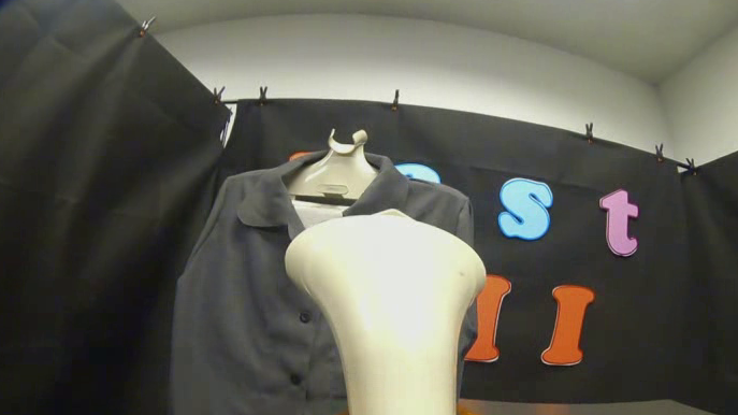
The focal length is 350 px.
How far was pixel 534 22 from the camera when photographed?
2097 millimetres

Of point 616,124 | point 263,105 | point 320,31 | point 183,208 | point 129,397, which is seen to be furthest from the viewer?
point 320,31

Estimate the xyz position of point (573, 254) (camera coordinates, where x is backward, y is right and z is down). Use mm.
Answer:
(-1063, 703, 163)

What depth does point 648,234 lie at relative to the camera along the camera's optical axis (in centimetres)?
105.2

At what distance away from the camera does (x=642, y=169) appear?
118.6 centimetres

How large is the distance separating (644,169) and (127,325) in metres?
2.038

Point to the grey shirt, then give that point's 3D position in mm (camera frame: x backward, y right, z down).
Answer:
(249, 339), at (-434, -170, 199)

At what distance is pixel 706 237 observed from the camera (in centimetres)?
93.5

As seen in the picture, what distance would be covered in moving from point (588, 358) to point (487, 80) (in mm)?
1975

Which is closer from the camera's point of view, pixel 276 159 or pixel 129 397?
pixel 129 397

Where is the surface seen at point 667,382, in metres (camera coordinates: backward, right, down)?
(-0.803, 1.130, 0.702)

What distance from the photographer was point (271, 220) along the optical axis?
0.505 metres

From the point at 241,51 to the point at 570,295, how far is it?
9.256 feet

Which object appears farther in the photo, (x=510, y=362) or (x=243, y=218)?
(x=510, y=362)

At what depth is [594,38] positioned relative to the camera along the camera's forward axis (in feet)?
6.477

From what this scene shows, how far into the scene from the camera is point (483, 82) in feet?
6.927

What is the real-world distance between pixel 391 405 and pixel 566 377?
117.2cm

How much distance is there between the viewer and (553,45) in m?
2.257
